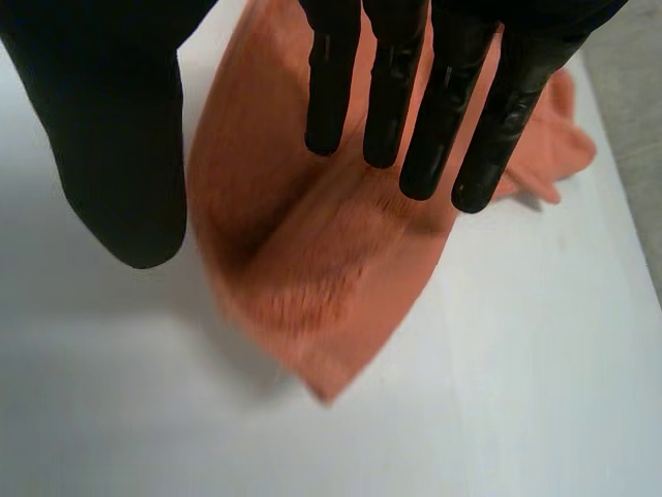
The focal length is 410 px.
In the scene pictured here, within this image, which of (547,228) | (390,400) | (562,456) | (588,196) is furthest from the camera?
(588,196)

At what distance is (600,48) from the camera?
2.238ft

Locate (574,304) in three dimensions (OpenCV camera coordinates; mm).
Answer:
(212, 51, 347)

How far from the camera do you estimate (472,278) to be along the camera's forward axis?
0.253 meters

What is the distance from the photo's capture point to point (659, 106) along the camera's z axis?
609 millimetres

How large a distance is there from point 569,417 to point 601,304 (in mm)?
157

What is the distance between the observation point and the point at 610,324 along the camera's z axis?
0.398 m

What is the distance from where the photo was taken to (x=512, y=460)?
22.9cm

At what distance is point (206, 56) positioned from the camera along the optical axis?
0.188 m

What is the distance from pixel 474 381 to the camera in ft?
0.737

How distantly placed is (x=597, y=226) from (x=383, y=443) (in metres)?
0.413

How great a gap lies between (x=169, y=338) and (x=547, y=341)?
269mm

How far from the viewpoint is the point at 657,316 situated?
1.774ft

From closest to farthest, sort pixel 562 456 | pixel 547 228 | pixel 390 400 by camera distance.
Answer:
pixel 390 400 < pixel 562 456 < pixel 547 228

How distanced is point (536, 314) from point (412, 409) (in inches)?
6.20

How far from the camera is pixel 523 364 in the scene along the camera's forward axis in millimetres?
265

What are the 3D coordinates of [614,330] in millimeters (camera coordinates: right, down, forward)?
(286, 85, 401)

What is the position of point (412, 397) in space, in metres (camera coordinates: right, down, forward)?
(0.040, 0.071, 0.190)

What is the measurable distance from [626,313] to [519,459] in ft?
1.006

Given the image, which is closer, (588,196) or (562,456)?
(562,456)

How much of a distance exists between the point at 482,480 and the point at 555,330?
0.150 metres

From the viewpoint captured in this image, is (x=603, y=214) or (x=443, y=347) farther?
(x=603, y=214)

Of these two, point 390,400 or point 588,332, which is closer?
point 390,400
